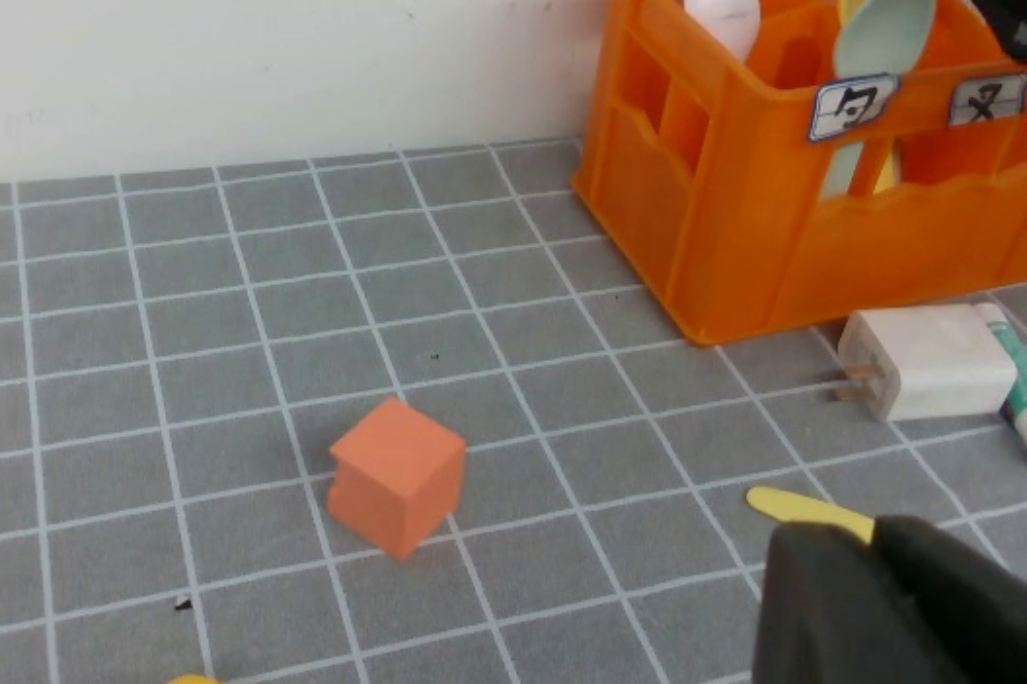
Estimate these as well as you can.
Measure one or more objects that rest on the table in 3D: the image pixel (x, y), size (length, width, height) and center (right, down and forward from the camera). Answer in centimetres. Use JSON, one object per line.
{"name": "orange cube", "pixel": [400, 472], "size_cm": [4.0, 3.9, 3.8], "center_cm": [-4.5, 5.6, 45.2]}

